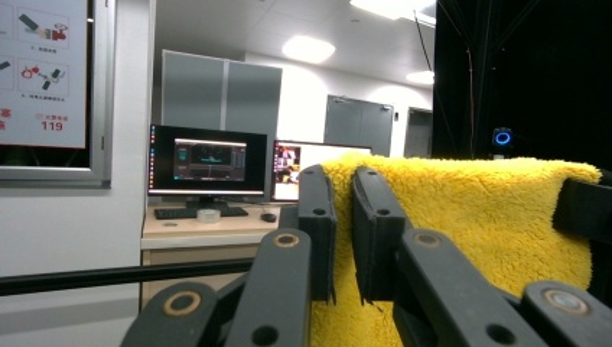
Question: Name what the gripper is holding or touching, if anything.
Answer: A yellow fluffy towel

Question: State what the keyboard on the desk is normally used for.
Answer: It is used for typing text and commands into a computer.

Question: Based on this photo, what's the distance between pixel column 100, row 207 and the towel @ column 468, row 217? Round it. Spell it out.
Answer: one hundred twenty-seven centimetres

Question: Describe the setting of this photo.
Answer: It is an indoor office or lab-like room with white walls and ceiling lights.

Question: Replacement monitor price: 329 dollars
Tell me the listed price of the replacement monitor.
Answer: The replacement monitor is listed at 329 dollars.

